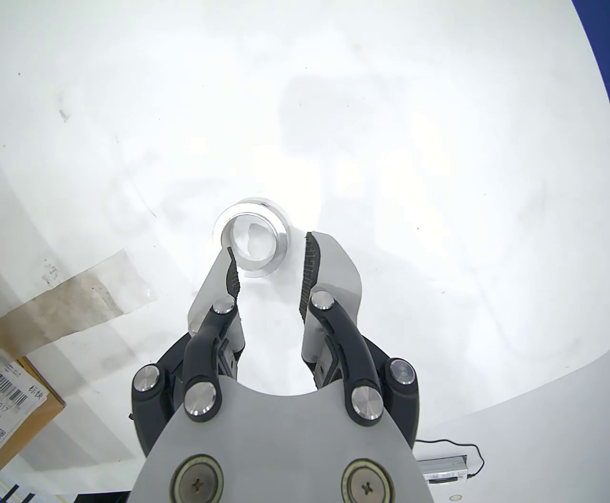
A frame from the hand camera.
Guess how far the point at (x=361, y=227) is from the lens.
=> 0.151 m.
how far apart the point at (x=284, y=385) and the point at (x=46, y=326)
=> 0.242 m.
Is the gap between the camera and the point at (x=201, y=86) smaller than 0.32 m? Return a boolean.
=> True
